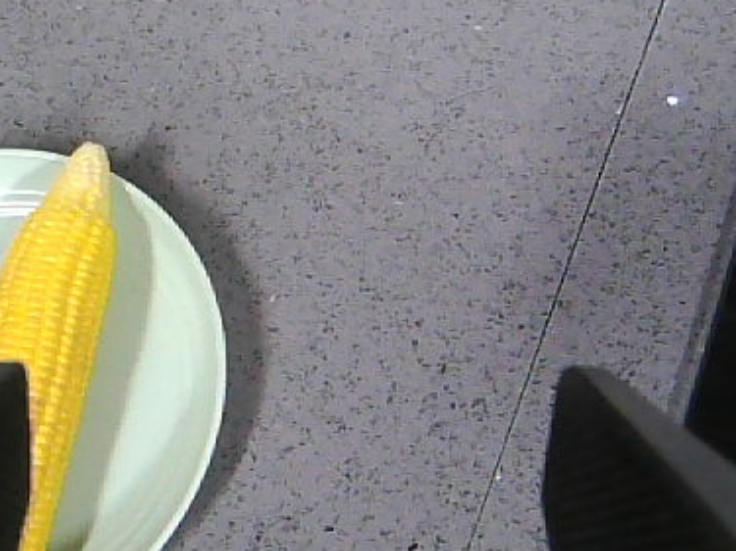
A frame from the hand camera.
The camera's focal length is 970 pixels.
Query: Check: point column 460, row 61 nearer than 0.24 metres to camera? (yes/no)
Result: No
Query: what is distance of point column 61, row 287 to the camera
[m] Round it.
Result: Approximately 0.36 metres
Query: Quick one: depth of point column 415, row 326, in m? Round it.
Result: Approximately 0.41 metres
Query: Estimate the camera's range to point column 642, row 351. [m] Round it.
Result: Approximately 0.41 metres
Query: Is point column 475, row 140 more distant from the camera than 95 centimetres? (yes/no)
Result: No
